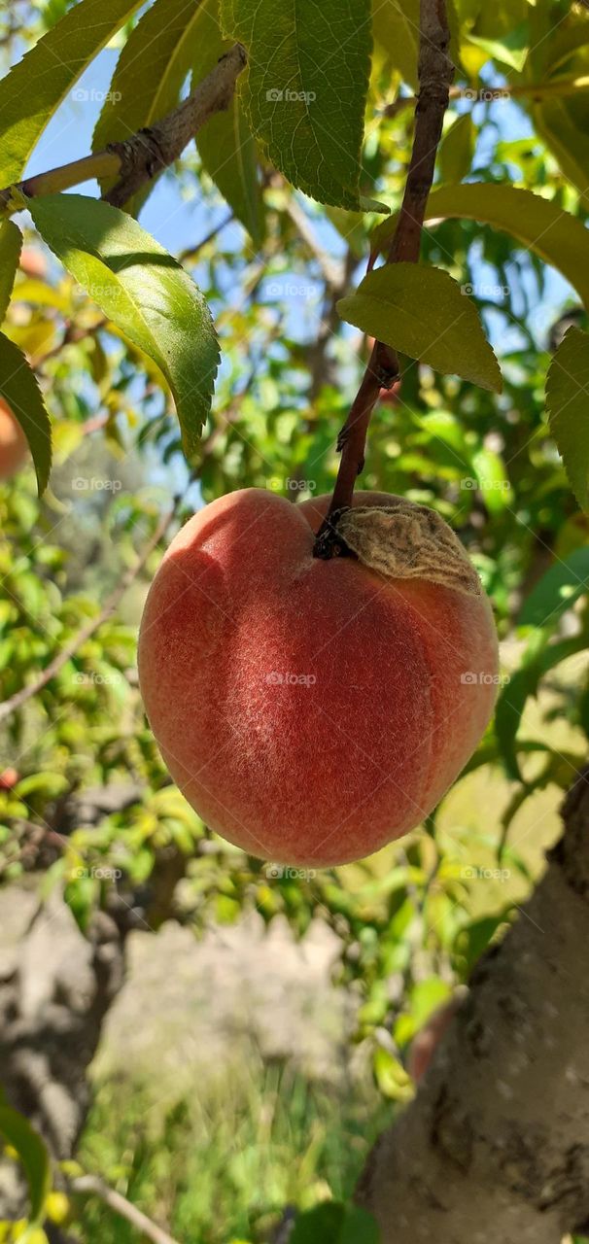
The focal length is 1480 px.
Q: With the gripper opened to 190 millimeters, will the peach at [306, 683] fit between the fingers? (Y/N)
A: Y
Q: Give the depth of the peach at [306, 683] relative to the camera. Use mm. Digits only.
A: 306
